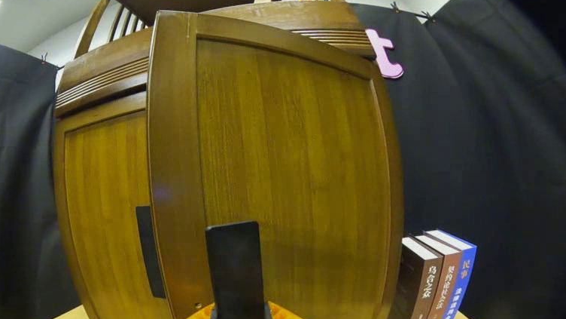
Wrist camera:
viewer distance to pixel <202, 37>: 181 mm.
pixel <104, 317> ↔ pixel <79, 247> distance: 189 mm.
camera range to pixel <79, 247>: 301 mm.
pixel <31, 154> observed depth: 652 mm.
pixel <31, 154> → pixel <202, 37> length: 1168 mm.
